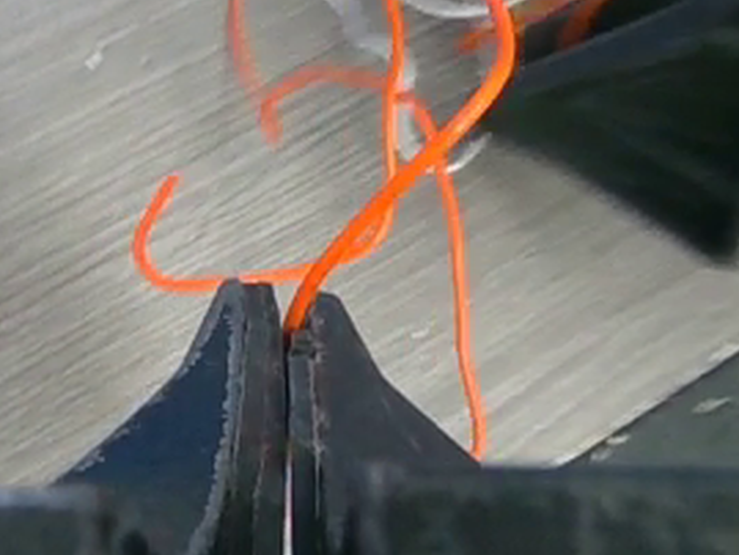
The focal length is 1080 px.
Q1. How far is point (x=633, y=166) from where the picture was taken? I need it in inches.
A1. 10.7 in

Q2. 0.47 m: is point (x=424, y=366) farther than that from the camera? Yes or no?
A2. no

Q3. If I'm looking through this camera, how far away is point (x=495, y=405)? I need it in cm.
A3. 33.4 cm

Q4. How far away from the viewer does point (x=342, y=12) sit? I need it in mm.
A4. 320 mm

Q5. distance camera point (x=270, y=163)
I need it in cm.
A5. 31.3 cm

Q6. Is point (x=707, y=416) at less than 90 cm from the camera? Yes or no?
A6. yes

